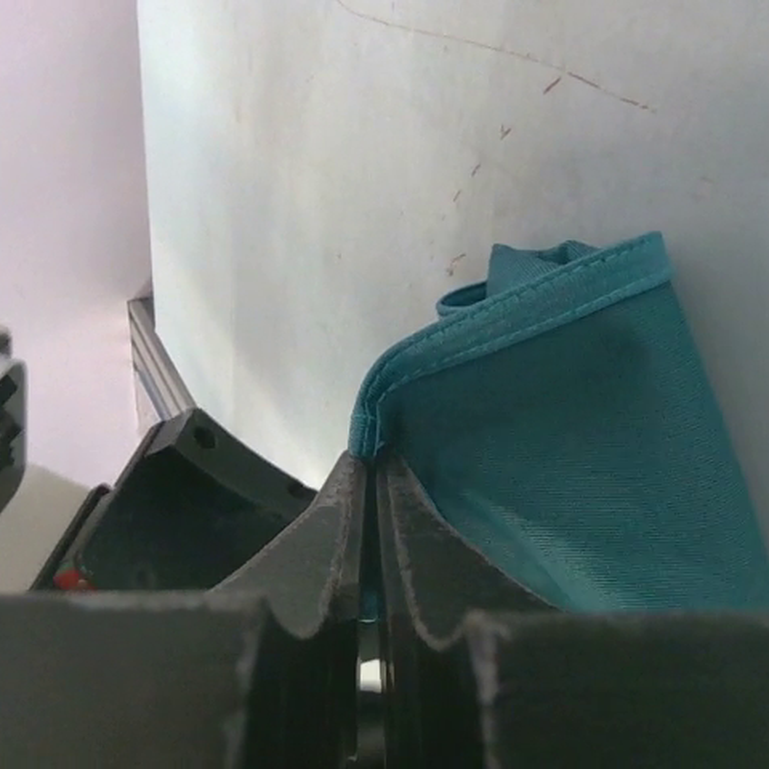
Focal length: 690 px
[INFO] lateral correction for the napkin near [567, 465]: right
